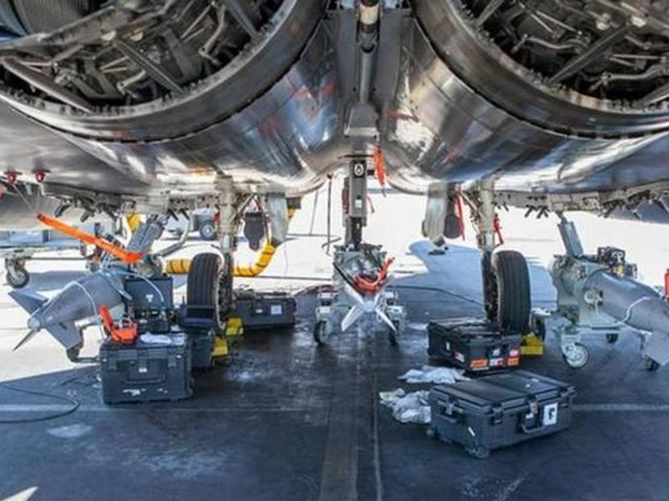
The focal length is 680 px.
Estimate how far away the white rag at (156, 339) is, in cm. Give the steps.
Edge pixels: (139, 337), (172, 340)
Actual span ≈ 35.0 cm
Span in pixels = √((172 - 139)² + (340 - 337)²) = 33 px
Depth = focal length × actual span / span in pixels = 680 × 35.0 / 33 = 721.2 cm
